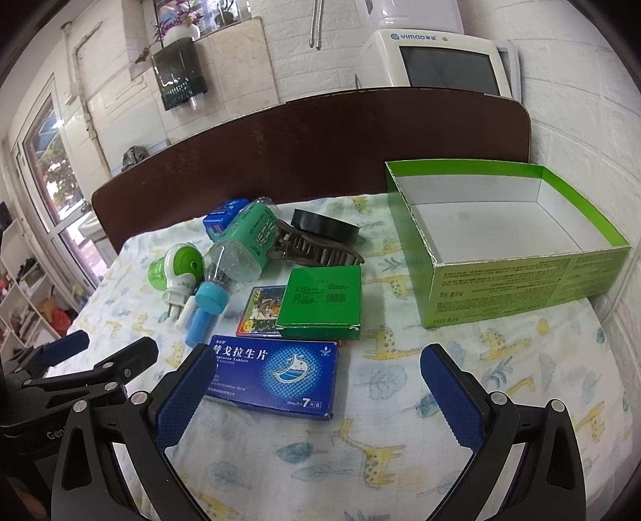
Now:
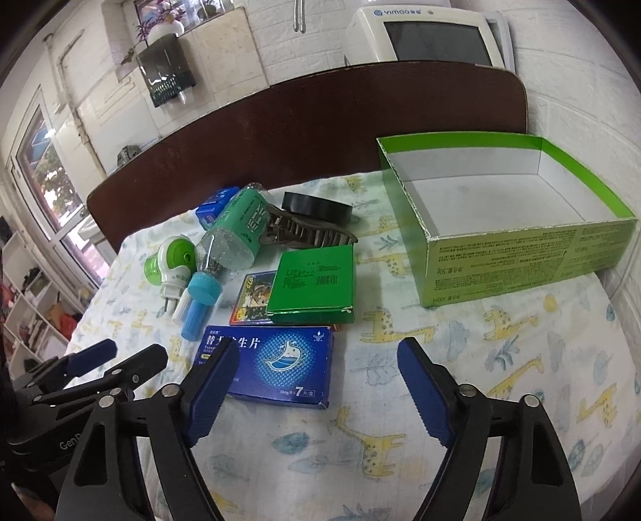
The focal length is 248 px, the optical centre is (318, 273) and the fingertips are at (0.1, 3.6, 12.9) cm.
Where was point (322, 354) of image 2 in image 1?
[329, 368]
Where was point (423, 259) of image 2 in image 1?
[427, 283]
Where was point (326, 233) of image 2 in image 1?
[333, 251]
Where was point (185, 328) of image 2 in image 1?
[189, 336]
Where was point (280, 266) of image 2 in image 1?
[290, 282]
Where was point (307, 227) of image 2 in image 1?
[315, 245]
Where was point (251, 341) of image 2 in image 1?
[259, 353]
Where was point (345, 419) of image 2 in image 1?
[348, 430]
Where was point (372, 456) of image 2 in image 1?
[373, 465]
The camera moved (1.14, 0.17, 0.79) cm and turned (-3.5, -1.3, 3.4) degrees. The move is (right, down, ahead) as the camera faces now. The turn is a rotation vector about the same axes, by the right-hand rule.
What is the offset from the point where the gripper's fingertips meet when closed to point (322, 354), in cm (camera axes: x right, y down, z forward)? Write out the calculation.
Same point in image 1: (329, 368)
Lens distortion: small
Without the rotation = (329, 368) rotated by (3.5, 1.3, -3.4) degrees = (339, 350)
Shift in x = 339 - 322 = 17 px
Pixels from centre = 339 - 318 = 21 px
Depth = (focal length · move right - pixels from centre · move ahead) / shift = (248 · 1.14 - 21 · 0.79) / 17 = (282.72 - 16.59) / 17 = 266.13 / 17 = 15.7 cm
Right of the camera ≈ 0.3 cm
Down from the camera ≈ 5.3 cm
Offset = (right, down, depth) - fingertips = (0.3, 5.3, 15.7) - (0.1, 3.6, 12.9) = (0.2, 1.7, 2.8) cm
If I closed now, would that point be between the fingertips? no
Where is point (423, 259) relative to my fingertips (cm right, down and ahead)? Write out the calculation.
Same point in image 1: (427, 283)
Lens distortion: too large to triangulate
Estimated depth ≈ 14.6 cm
Right of the camera ≈ 6.6 cm
Down from the camera ≈ -0.9 cm
Offset = (right, down, depth) - fingertips = (6.6, -0.9, 14.6) - (0.1, 3.6, 12.9) = (6.5, -4.5, 1.7) cm
If I closed now, would that point be between the fingertips? no
